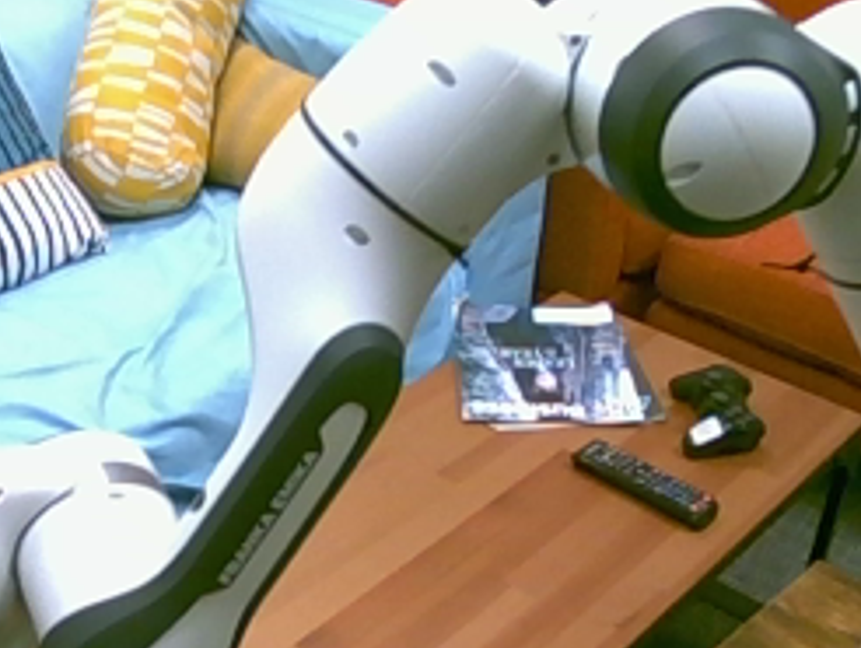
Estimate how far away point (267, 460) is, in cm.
66.5
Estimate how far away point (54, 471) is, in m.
0.74
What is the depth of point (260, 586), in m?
0.70
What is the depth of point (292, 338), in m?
0.66
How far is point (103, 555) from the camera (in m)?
0.71
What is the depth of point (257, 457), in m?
0.67
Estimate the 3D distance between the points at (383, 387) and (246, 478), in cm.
7.9
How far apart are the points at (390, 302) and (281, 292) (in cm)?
5.3
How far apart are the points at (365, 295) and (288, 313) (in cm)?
3.8
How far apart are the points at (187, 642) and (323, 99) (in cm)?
27.5
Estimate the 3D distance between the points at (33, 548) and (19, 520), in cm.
1.7
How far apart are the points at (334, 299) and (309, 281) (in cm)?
1.4
